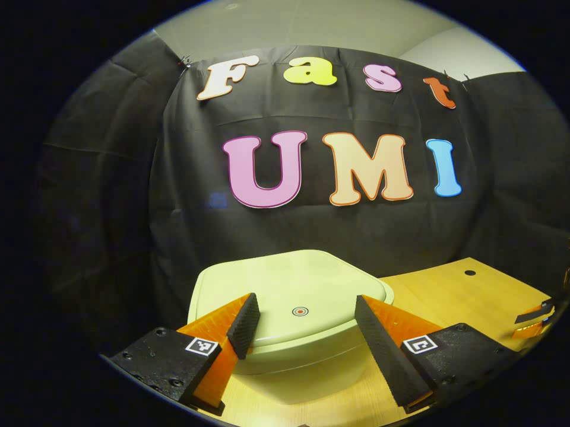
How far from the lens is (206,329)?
0.09 meters

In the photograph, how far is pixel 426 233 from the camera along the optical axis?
0.61 m

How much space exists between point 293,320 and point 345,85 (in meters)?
0.88

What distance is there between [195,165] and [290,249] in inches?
20.26

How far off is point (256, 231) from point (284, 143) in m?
0.36

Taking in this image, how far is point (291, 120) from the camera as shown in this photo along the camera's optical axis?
605 millimetres

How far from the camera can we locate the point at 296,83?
0.59 metres

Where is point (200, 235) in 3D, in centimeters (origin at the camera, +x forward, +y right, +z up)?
(68.2, -33.4, -9.7)

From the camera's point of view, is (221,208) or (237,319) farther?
(221,208)

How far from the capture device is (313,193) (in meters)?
0.63

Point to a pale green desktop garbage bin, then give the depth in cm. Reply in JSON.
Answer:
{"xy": [291, 332], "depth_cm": 11.6}

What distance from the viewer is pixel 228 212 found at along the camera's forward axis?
66.4 cm

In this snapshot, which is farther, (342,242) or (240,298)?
(342,242)

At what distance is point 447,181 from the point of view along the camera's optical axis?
57.1cm

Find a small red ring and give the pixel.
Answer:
[300, 311]

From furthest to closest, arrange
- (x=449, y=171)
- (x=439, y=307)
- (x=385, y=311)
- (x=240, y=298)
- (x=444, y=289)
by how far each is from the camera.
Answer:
(x=449, y=171)
(x=444, y=289)
(x=439, y=307)
(x=240, y=298)
(x=385, y=311)

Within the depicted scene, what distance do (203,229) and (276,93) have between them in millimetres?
663

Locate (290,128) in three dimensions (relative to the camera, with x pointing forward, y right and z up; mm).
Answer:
(608, 10, 341)

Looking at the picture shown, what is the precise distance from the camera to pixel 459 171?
55.7cm
